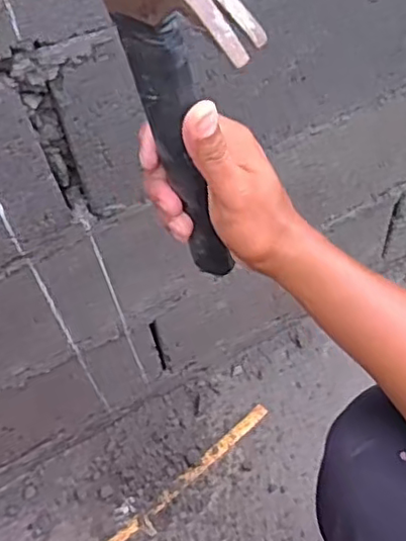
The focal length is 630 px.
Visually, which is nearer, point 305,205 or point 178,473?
point 305,205

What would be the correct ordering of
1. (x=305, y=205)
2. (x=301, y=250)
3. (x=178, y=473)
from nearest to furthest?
(x=301, y=250) < (x=305, y=205) < (x=178, y=473)

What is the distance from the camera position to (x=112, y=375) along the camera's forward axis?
880 mm

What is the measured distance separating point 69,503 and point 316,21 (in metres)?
0.74

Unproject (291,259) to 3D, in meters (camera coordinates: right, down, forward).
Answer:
(0.059, -0.008, 0.417)

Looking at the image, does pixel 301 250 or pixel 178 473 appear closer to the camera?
pixel 301 250

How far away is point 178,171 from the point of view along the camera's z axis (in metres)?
0.40

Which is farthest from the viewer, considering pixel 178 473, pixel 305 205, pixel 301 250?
pixel 178 473

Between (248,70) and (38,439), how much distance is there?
0.60 m

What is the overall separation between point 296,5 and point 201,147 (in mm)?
255

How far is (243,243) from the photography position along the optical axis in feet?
1.34

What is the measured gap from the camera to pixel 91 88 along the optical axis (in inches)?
19.99

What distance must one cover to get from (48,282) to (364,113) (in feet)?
1.31

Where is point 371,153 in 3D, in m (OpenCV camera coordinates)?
(0.218, -0.152, 0.800)

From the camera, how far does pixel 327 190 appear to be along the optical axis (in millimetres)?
813

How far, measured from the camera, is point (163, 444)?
973 millimetres

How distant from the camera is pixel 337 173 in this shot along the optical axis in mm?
794

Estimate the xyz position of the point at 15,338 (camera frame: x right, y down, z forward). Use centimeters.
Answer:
(-20.3, 7.4, 71.2)

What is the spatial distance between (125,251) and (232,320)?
347 millimetres

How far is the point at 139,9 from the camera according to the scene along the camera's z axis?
1.005 ft

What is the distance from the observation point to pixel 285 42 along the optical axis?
1.883ft

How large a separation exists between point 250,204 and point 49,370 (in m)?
0.48
